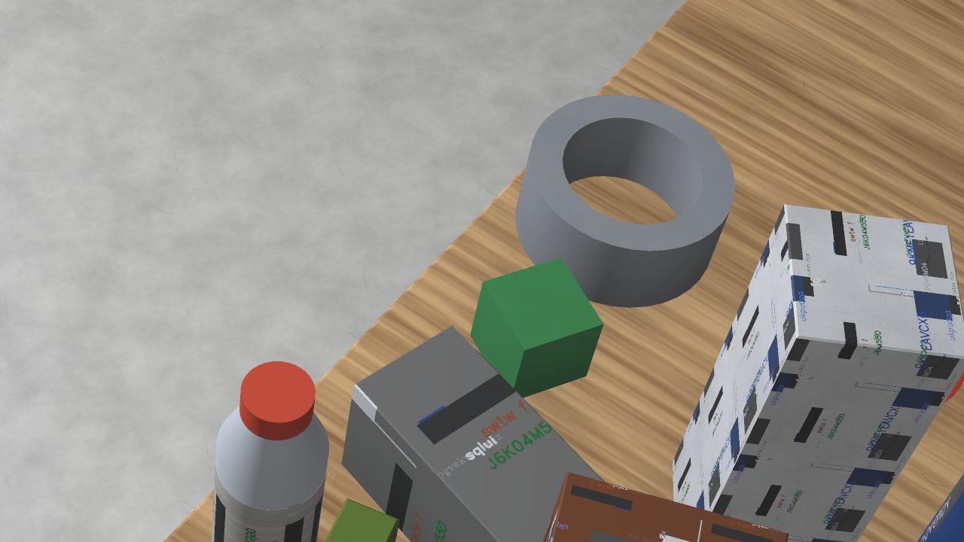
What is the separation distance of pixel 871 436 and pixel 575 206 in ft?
0.772

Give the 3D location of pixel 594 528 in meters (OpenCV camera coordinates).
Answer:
(0.041, 0.094, 0.626)

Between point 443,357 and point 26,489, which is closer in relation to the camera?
point 443,357

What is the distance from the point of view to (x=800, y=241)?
0.688m

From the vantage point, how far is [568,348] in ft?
2.779

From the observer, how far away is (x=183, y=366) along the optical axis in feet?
5.991

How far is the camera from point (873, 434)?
27.76 inches

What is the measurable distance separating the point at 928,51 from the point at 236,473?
579 mm

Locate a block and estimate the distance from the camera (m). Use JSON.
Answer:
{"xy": [536, 327], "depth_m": 0.837}

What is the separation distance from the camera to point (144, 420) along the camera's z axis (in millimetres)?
1777

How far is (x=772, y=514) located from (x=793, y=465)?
0.132 ft

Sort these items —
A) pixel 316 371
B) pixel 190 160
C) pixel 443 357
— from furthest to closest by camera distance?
pixel 190 160 > pixel 316 371 > pixel 443 357

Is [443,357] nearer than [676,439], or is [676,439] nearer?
[443,357]

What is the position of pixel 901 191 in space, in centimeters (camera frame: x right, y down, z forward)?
(24.4, -4.6, 99.6)

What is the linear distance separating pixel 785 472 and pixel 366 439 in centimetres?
19.2

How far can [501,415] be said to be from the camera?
2.535 ft

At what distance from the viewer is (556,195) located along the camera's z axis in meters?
0.889

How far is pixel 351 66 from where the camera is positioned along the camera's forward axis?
2.144 metres
